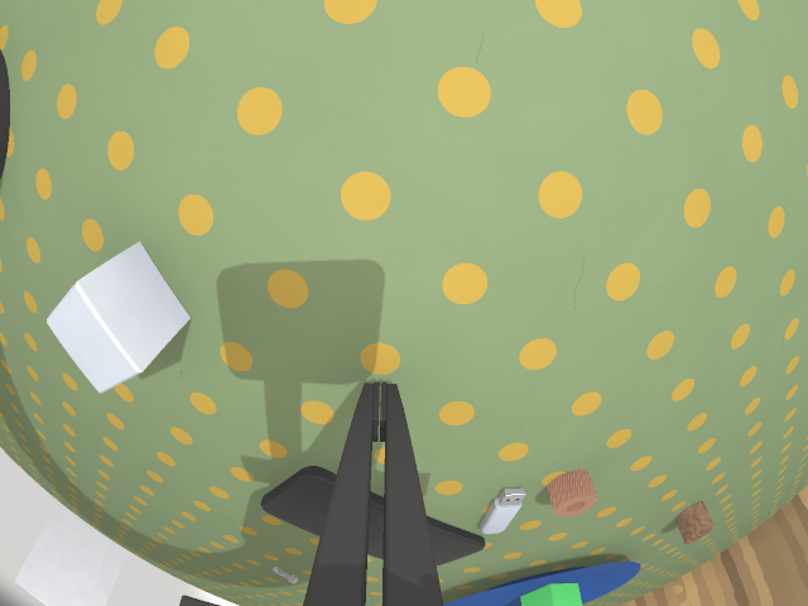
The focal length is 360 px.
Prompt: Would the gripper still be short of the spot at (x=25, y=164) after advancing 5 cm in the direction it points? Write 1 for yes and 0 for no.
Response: 0

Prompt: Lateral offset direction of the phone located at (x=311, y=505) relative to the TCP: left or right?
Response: That's left.

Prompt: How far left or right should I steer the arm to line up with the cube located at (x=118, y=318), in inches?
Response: Roughly 3.4 in left for the cube located at (x=118, y=318).

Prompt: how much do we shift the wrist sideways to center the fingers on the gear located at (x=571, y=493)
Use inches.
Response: About 3.9 in right, I think.

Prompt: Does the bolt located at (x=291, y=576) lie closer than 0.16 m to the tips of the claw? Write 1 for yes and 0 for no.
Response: 0

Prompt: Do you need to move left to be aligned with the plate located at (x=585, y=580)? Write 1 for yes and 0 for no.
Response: 0

